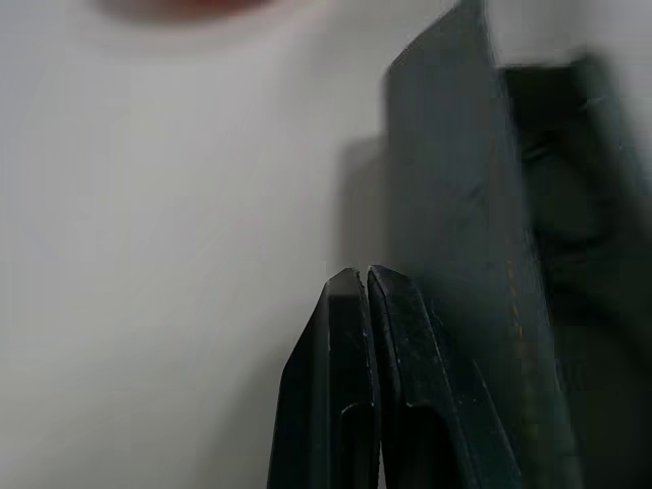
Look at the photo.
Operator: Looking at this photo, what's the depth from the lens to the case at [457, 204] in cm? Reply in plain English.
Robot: The case at [457, 204] has a depth from the camera of 9.1 cm.
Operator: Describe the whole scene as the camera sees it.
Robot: A black two-jaw gripper reaches up from the bottom edge over a plain, pale surface. A dark grey object with a tall side and a shadowy recess fills much of the right side. A blurry reddish shape peeks in at the top left.
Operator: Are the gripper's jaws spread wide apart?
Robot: No, they're nearly closed.
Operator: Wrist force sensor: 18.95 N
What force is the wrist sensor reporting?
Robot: The wrist sensor is reporting 18.95 N.
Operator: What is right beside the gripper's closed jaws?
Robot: A dark grey, box-like object with a raised side wall is right beside the jaws.
